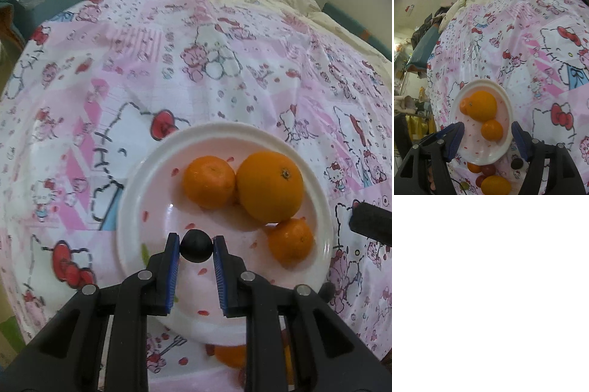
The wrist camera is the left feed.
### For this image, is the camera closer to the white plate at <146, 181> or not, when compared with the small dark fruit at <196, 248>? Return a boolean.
False

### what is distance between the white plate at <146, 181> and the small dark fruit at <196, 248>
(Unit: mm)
Best guess: 69 millimeters.

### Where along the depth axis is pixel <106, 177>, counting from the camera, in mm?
About 148 millimeters from the camera.

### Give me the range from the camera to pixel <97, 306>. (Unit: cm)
Around 6 centimeters.

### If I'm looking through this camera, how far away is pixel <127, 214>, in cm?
It's about 13 centimeters away.

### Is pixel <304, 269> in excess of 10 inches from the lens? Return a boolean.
False

